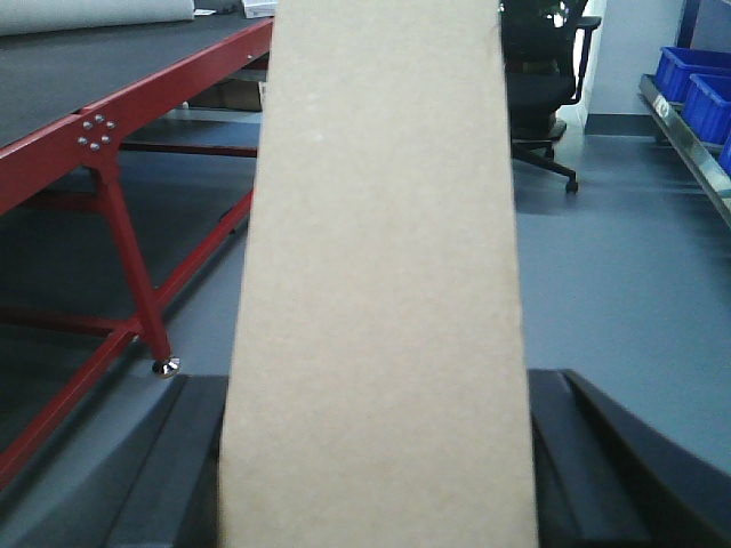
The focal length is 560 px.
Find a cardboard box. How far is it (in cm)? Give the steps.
Position in the image: (377, 287)
Opposite edges: (243, 274), (517, 274)
Span in pixels = 517 - 243 = 274 px
True span ≈ 4.3 cm
Depth = focal length × true span / span in pixels = 560 × 4.3 / 274 = 8.8 cm
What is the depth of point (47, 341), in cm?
178.1
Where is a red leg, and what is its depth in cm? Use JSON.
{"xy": [127, 252], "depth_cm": 142.5}
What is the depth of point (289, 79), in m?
0.100
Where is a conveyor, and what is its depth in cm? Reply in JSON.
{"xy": [80, 80], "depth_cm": 146.4}
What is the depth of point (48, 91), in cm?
139.6
